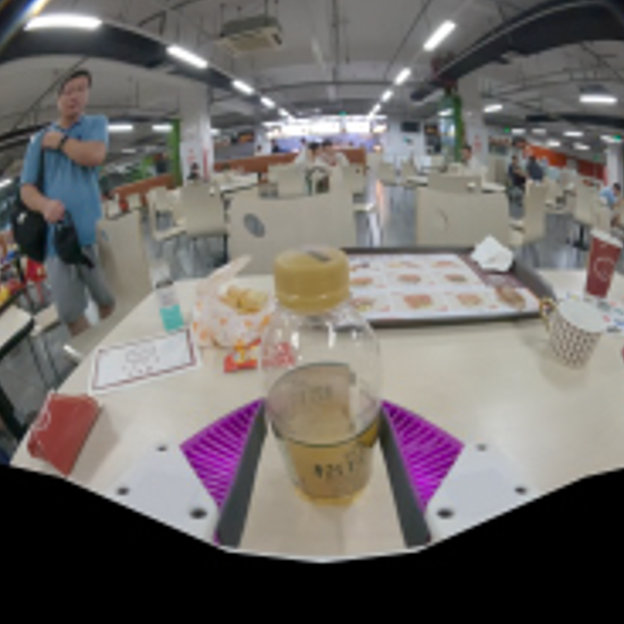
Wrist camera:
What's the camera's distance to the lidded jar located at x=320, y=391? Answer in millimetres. 111 millimetres
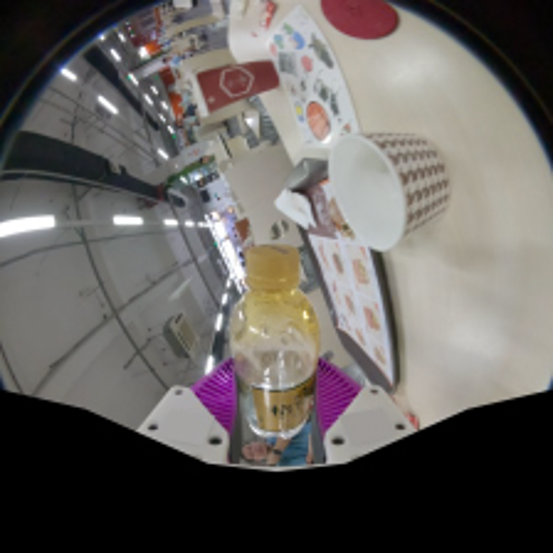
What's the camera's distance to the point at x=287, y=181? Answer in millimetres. 355 millimetres
